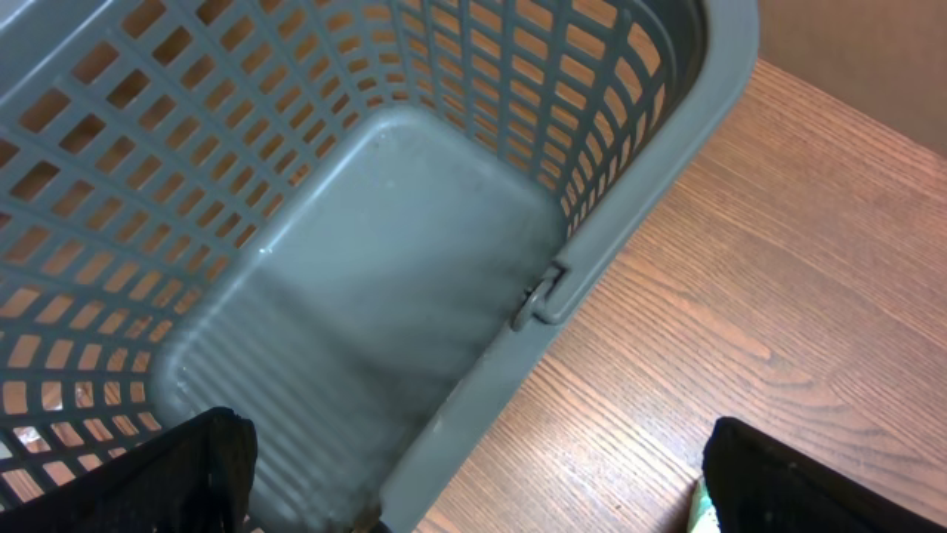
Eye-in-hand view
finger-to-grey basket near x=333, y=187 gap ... 39.5 centimeters.
